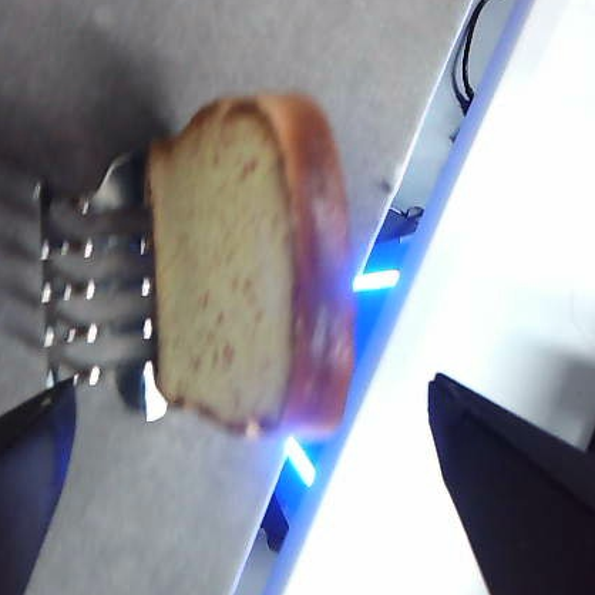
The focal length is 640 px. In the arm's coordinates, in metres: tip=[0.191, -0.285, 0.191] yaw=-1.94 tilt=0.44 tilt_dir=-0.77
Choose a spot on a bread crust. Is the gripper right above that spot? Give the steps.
Bread crust: at (323, 305)
Going straight down, the gripper lands at: (204, 364)
Gap right in the picture ≈ 0.024 m
Gap up in the picture ≈ 0.022 m
Picture right, in the arm's axes = (cos(yaw), sin(yaw)) = (cos(-1.94), sin(-1.94)) = (-0.361, -0.933)
Picture up, in the arm's axes = (-sin(yaw), cos(yaw)) = (0.933, -0.361)
Move = gap right × picture right + gap up × picture up = 0.024 × (-0.361, -0.933) + 0.022 × (0.933, -0.361) = (0.012, -0.030) m
Target = tip + move = (0.191, -0.285) + (0.012, -0.030) = (0.203, -0.315) m
Distance to move = √(0.012² + (-0.030)²) = 0.032 m
Lined up (within 0.02 m)? 0.032 ≥ 0.02, so no
